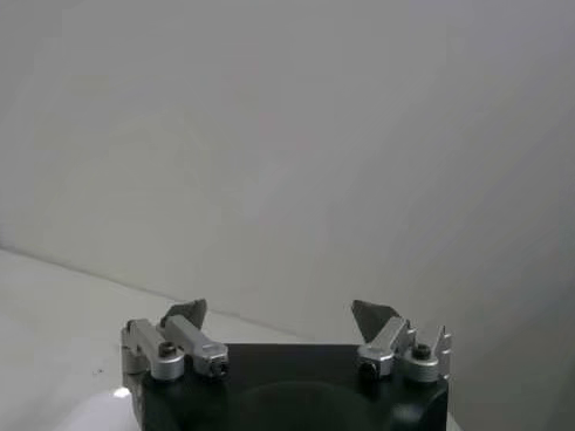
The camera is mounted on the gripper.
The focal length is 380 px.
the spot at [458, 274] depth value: 52.6 centimetres
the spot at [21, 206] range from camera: 52.6 centimetres
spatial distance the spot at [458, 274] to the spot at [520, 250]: 8.3 centimetres
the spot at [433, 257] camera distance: 52.2 centimetres
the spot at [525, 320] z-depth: 53.6 centimetres
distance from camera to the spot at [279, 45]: 47.8 centimetres
